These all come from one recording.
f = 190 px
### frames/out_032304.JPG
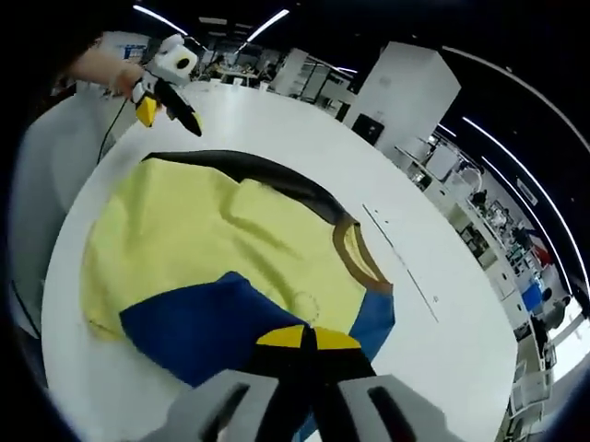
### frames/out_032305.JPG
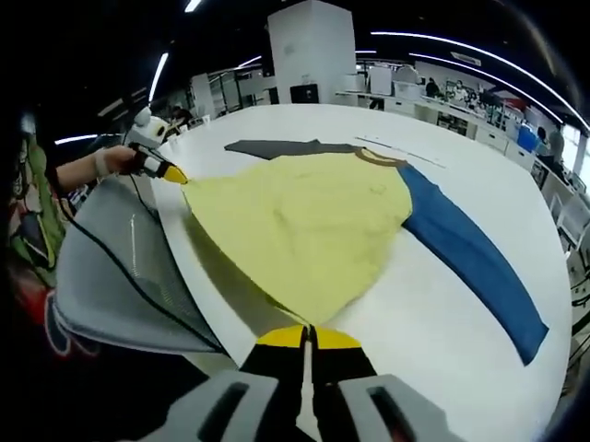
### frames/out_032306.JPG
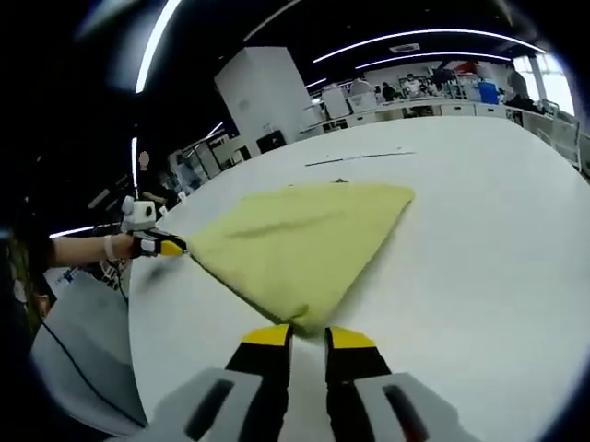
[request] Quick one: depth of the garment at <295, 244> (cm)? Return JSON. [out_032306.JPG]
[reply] {"answer_cm": 20.1}
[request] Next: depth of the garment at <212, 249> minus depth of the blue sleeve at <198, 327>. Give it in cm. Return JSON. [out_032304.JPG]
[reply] {"answer_cm": 6.5}
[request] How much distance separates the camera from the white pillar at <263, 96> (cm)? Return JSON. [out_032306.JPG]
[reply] {"answer_cm": 232.7}
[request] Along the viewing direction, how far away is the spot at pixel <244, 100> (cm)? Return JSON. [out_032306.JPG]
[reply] {"answer_cm": 249.2}
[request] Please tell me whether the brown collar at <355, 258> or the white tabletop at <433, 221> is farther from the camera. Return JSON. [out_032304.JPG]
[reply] {"answer": "white tabletop"}
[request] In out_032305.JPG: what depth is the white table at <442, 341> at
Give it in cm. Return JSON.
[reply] {"answer_cm": 13.4}
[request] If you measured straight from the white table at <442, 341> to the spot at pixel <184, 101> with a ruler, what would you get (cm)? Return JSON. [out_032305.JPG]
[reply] {"answer_cm": 641.6}
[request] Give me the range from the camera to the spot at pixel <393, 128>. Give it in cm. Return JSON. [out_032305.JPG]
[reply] {"answer_cm": 62.7}
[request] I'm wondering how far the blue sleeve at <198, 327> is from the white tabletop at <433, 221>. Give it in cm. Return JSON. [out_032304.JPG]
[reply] {"answer_cm": 74.5}
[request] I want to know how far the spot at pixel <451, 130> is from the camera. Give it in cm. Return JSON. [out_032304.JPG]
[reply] {"answer_cm": 362.6}
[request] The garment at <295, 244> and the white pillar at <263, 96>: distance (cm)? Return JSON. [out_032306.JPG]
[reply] {"answer_cm": 305.0}
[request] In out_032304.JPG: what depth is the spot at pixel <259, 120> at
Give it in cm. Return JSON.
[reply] {"answer_cm": 57.5}
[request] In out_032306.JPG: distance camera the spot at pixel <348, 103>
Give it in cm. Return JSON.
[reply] {"answer_cm": 194.6}
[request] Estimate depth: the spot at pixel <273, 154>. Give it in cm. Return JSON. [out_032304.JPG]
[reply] {"answer_cm": 41.3}
